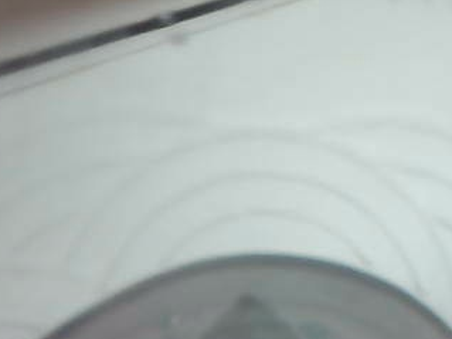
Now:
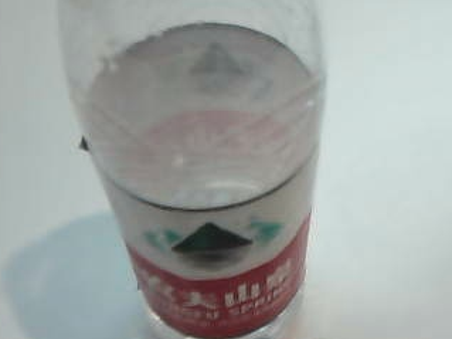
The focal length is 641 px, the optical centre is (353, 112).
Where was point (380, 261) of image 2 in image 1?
out of view
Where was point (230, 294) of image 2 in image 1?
out of view
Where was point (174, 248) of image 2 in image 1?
out of view
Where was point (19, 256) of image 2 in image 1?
out of view
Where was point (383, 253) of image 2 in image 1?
out of view
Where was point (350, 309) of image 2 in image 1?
out of view
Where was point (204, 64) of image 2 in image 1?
moved
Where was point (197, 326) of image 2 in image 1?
out of view
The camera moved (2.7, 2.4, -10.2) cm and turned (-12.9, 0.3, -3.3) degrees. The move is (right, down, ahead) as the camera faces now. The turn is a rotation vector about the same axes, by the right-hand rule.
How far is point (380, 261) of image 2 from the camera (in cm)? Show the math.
Match in image 1: out of view, so can't triangulate
Depth ≈ 29.2 cm
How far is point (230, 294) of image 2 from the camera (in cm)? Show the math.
Match in image 1: out of view, so can't triangulate
Depth ≈ 20.0 cm
